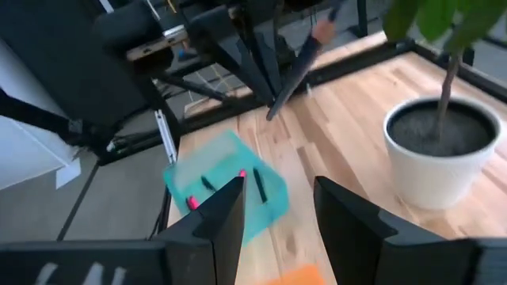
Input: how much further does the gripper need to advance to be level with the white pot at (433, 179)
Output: approx. 20.1 centimetres
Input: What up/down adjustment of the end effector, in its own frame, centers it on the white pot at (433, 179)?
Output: down 10.6 centimetres
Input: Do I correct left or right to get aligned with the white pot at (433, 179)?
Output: right
